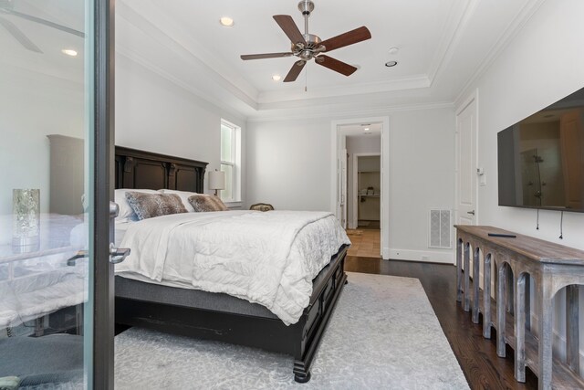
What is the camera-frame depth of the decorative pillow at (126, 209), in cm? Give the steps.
Edge pixels: (114, 192), (159, 192)
Real span across the view ≈ 39.0 cm
Span in the image = 159 − 114 = 45 px
Focal length ≈ 280 px
Depth = focal length × real span / span in the image = 280 × 39.0 / 45 = 242.7 cm
